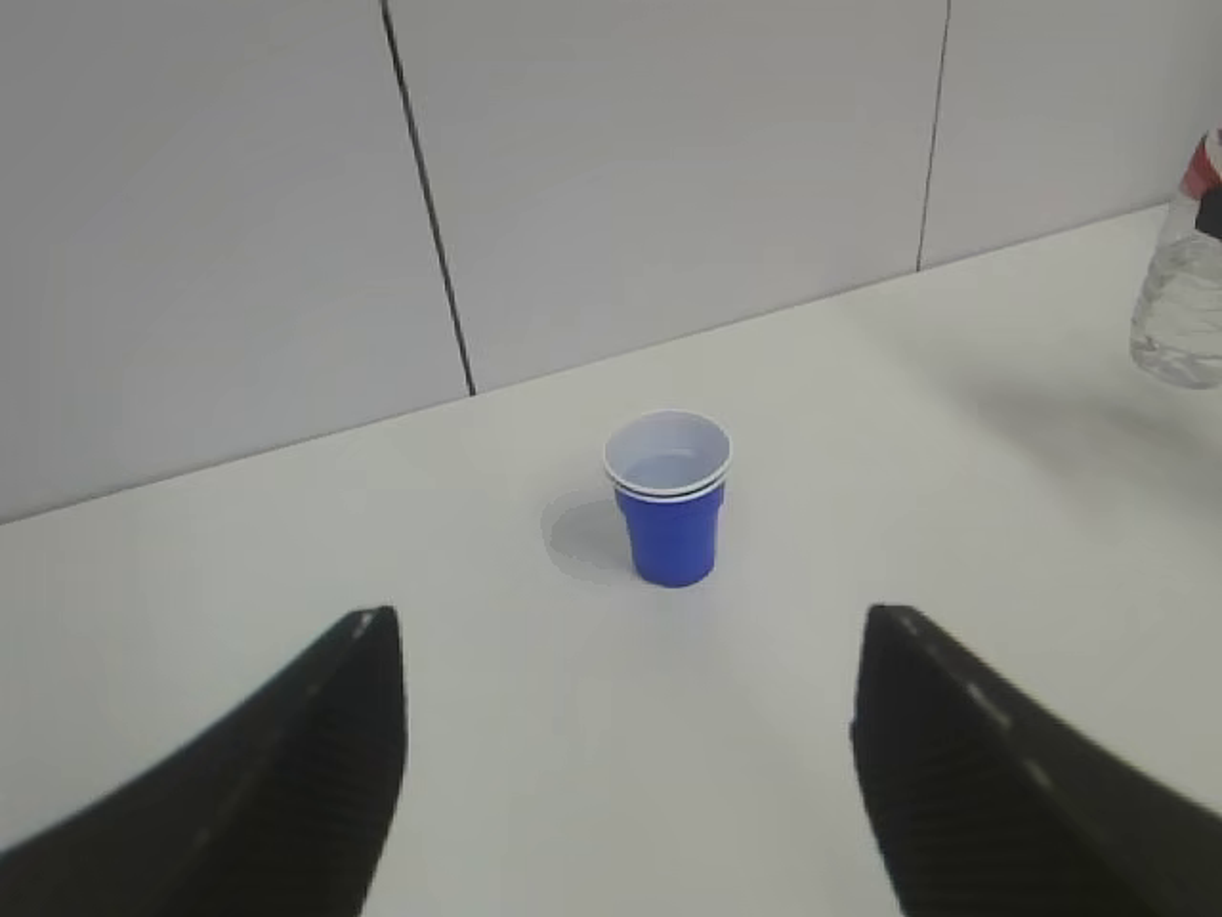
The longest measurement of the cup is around 10.0 centimeters.
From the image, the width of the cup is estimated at 5.9 centimeters.
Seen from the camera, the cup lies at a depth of 55.3 centimeters.
